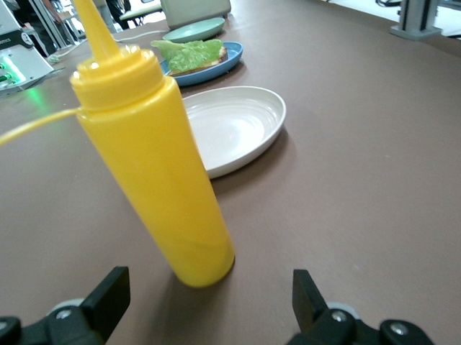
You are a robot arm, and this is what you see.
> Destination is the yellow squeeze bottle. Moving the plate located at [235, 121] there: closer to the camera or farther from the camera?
closer
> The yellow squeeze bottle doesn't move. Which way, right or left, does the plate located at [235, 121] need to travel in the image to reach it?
left
